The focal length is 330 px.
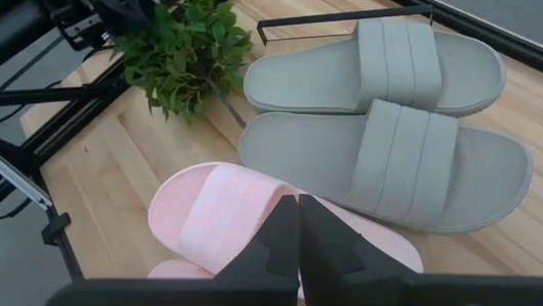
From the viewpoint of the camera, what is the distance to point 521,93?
1.510ft

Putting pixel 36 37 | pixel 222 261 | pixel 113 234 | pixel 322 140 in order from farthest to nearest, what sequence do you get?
pixel 36 37, pixel 113 234, pixel 322 140, pixel 222 261

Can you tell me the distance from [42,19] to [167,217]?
0.851 meters

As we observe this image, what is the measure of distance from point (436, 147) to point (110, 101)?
664 mm

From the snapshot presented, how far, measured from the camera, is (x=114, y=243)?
563 millimetres

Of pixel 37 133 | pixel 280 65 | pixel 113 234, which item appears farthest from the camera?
pixel 37 133

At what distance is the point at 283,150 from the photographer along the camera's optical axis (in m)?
0.336

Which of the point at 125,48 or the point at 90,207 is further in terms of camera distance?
the point at 90,207

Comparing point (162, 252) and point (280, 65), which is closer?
point (280, 65)

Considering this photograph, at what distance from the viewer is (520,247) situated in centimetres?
38.9

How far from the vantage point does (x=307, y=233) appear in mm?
81

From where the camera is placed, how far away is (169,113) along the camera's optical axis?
2.108ft

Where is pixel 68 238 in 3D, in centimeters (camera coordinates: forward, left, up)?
(60.0, 37.4, -15.7)

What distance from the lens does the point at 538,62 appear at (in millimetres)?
459

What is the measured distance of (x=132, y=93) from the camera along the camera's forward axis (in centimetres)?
70.0

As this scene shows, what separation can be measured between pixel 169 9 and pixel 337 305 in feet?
1.772

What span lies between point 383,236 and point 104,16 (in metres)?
0.462

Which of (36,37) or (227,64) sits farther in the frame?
(36,37)

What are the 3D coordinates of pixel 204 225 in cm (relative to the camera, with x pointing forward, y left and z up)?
(28.6, 5.8, -6.3)

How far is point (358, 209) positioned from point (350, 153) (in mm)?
56

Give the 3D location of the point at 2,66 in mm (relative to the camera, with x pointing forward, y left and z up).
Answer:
(980, 823, 263)

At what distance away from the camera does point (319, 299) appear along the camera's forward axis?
2.99 inches

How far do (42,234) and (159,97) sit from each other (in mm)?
352
